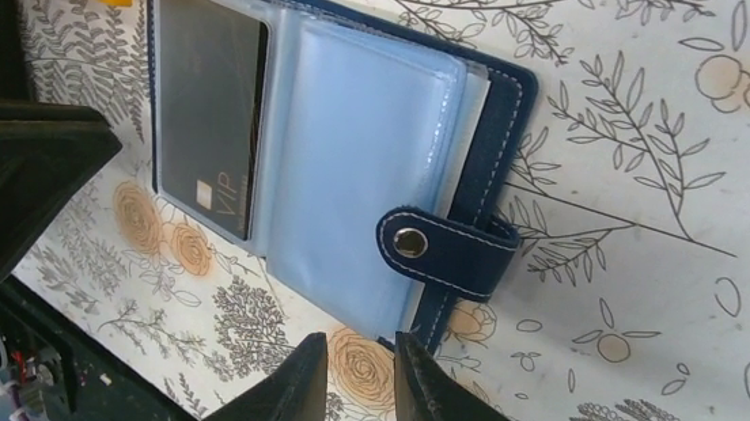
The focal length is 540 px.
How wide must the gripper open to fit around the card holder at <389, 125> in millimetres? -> I'd put it at 101 millimeters.
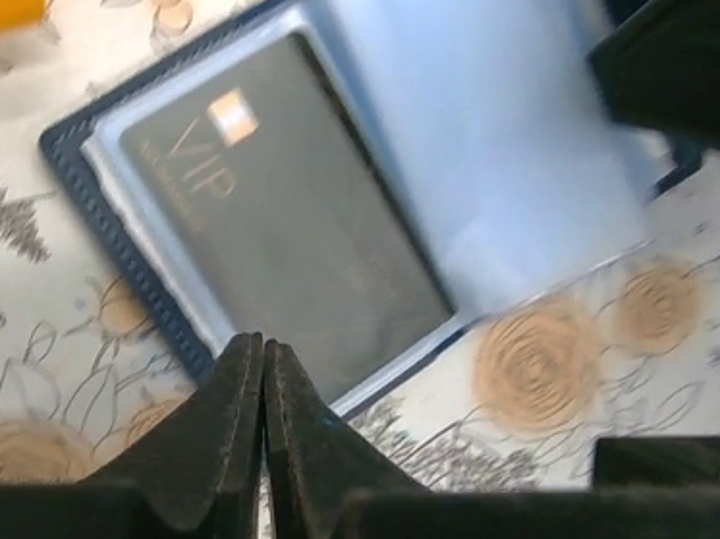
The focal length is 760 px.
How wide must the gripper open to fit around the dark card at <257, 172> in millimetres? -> I'd put it at 54 millimeters.
